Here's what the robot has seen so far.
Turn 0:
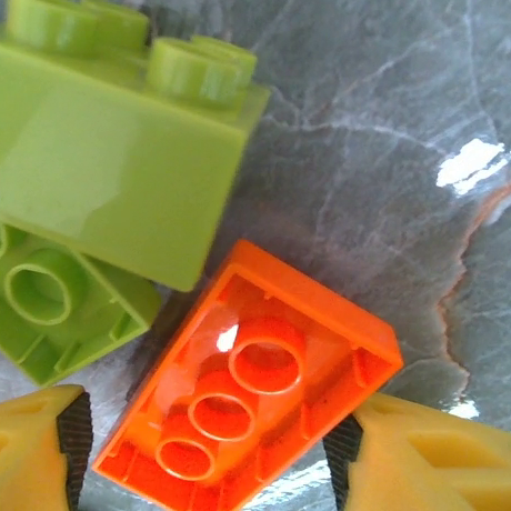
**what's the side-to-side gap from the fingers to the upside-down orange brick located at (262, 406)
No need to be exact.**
0.01 m right.

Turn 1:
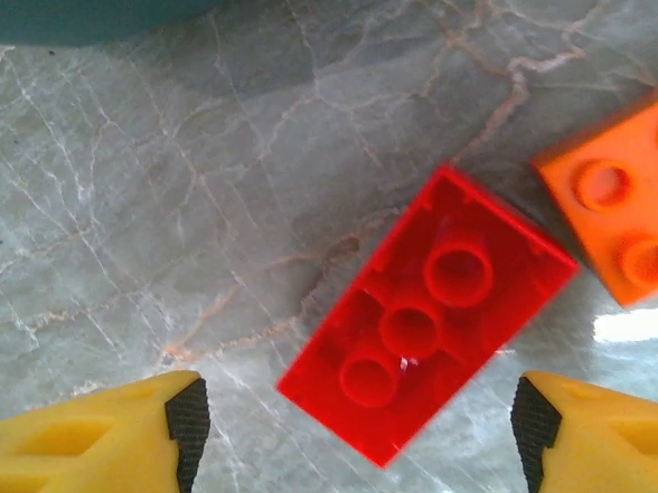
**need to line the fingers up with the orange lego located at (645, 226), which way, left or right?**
Right.

